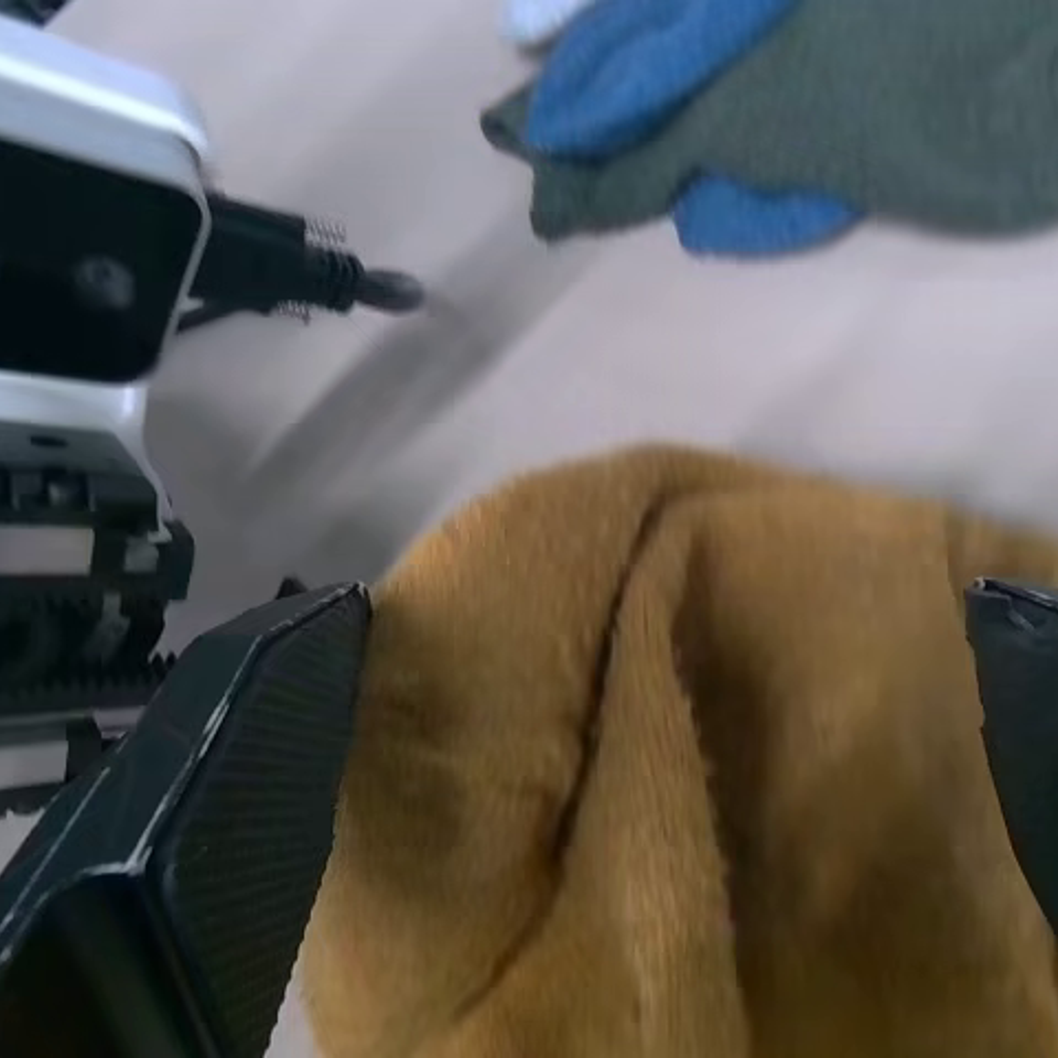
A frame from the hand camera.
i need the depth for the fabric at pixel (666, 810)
9.3 cm
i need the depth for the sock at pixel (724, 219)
19.2 cm
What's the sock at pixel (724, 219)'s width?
1.3 cm
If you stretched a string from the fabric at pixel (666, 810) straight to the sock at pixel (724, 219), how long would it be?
14.2 cm
